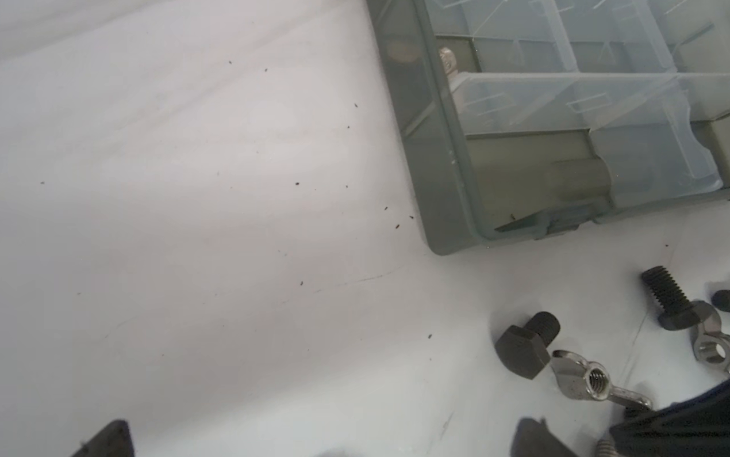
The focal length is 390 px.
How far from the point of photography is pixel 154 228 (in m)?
0.160

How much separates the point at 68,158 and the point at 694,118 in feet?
1.371

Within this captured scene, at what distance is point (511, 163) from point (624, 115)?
0.075 meters

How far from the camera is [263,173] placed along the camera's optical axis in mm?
185

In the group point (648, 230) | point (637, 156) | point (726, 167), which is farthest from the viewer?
point (726, 167)

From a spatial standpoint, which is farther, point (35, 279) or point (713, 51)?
point (713, 51)

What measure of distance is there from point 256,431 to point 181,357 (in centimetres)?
4.2

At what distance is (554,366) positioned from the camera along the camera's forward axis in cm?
21.8

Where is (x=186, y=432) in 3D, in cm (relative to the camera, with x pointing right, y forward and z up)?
(-7.1, 14.7, -7.5)

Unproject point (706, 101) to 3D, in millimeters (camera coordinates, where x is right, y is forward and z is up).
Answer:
(229, 287, 80)

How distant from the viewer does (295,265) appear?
0.591 ft

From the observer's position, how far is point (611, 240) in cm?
26.5

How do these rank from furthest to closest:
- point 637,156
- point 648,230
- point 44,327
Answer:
1. point 648,230
2. point 637,156
3. point 44,327

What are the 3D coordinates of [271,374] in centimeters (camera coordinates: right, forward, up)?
(-4.1, 16.4, -5.9)

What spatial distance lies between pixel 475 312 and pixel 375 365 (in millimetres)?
63

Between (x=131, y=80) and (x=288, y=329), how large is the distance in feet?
0.429

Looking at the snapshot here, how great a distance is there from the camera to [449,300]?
20.8cm

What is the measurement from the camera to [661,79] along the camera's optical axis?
22.6 cm

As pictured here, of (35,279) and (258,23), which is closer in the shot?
(35,279)

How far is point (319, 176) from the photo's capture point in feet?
0.643

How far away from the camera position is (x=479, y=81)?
0.172m

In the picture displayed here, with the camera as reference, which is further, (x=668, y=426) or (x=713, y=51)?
(x=713, y=51)

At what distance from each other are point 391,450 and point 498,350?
7.3cm
